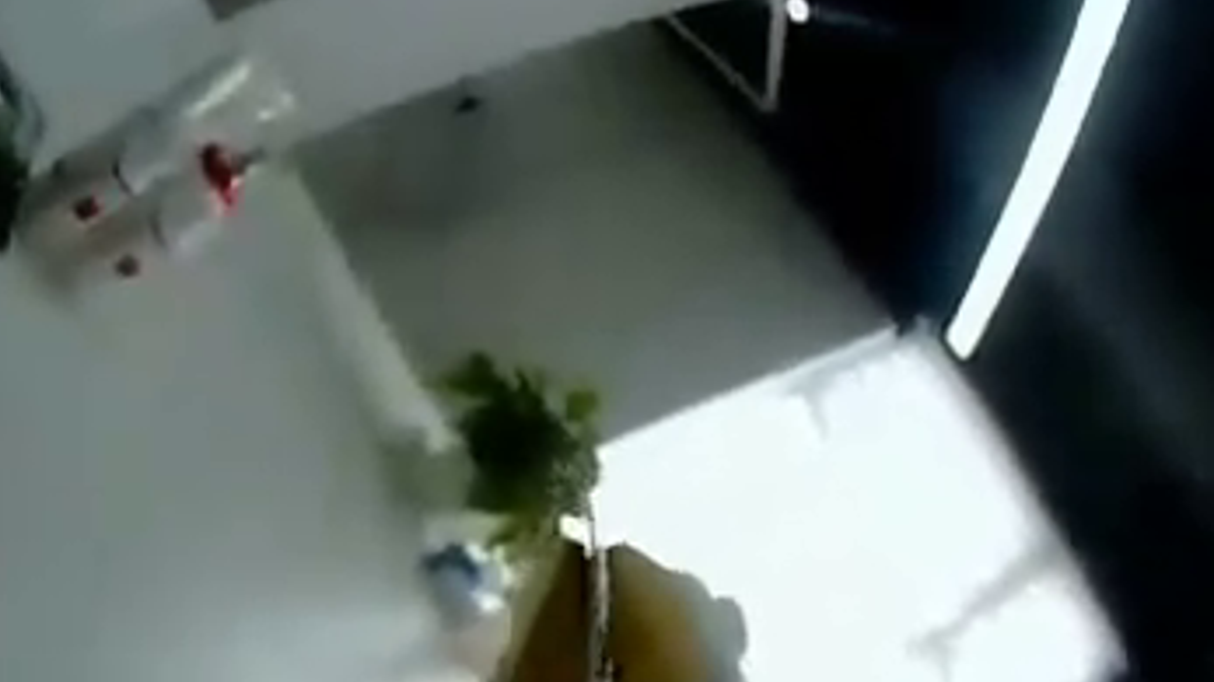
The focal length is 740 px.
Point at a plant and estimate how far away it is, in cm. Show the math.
Position in the image: (523, 428)
Edges: (519, 368), (519, 554)
Apparent size = 554 - 368 = 186 px
Physical size ≈ 32.3 cm
Distance from the camera = focal length * physical size / apparent size = 740 * 32.3 / 186 = 128.5 cm
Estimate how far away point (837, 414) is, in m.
2.783
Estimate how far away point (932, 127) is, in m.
2.823
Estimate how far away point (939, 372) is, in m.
2.838
